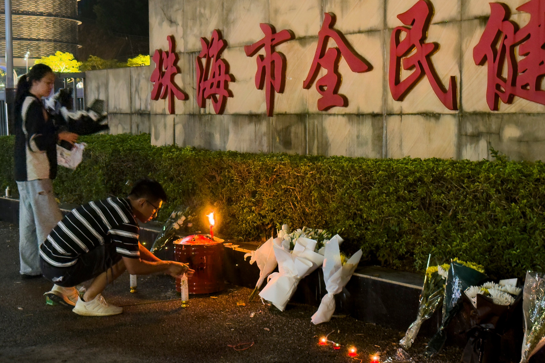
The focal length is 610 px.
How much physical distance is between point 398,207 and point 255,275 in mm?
1593

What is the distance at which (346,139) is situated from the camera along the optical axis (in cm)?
640

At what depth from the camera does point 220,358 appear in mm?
4190

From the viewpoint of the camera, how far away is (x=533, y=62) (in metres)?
4.86

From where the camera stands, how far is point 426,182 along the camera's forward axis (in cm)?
481

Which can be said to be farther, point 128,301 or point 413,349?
point 128,301

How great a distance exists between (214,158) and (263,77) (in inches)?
45.5

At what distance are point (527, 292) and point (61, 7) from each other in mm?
57516

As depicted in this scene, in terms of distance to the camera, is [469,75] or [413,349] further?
[469,75]

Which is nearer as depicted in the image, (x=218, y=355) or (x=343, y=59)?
(x=218, y=355)

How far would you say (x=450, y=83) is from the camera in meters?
5.44

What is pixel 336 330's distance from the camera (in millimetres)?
4696

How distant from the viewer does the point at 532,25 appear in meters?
4.86

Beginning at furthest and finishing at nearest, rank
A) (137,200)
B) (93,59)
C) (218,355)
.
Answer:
1. (93,59)
2. (137,200)
3. (218,355)

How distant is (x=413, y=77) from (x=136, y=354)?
344 cm

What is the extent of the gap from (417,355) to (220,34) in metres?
5.00

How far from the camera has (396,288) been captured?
4632 mm

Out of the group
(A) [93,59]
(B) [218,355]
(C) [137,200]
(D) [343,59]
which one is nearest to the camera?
(B) [218,355]

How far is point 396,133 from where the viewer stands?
5960 mm

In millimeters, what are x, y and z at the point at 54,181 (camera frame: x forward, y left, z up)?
(9958, 3513, 3)

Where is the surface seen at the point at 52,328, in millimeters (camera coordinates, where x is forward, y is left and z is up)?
(4858, 1728, -1157)

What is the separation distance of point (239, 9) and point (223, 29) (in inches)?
14.8

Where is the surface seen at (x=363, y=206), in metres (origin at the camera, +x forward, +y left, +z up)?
(5.20, -0.77, -0.21)
